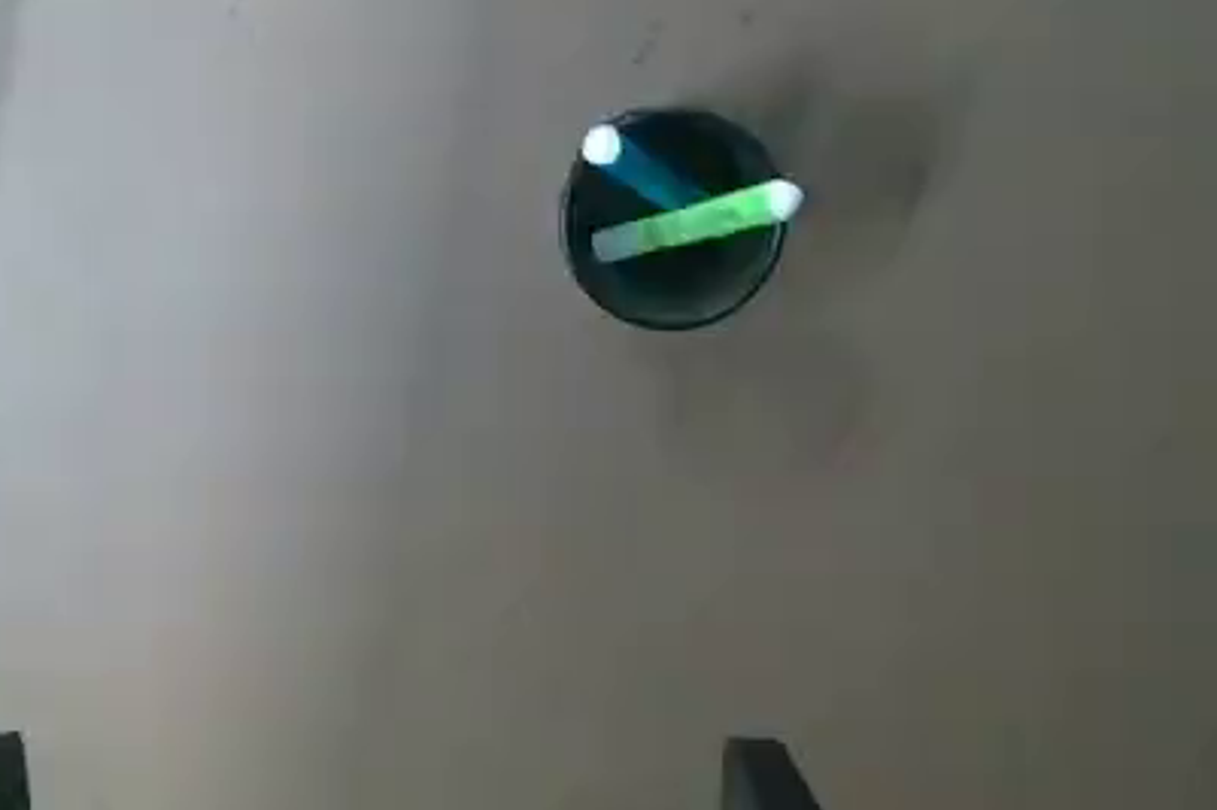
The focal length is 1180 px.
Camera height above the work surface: 57.1 cm.
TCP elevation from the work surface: 43.3 cm.
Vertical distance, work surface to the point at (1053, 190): 0.0 cm.
